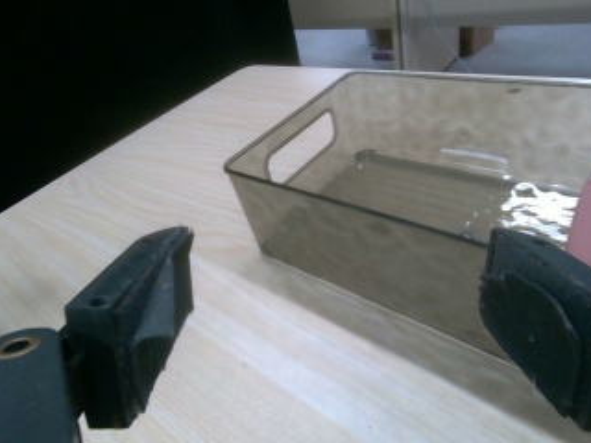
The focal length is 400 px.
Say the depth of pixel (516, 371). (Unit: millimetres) 194 mm
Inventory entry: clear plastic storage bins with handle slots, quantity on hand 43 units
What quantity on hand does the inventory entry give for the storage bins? 43 units
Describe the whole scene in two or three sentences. A pale wood-grain tabletop holds a translucent plastic container with a handle slot at one end, and part of something pink shows at the right edge. Two dark gripper fingers reach in from the left and right. Behind the table there is a black area on the left and a greyish floor with some brown items farther back.
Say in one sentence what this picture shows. A see-through, smoky-coloured plastic bin sits on a light wood-grain table, with dark gripper fingers in the foreground.
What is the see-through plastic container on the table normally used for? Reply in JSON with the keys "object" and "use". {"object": "plastic bin", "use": "storing and carrying small items"}
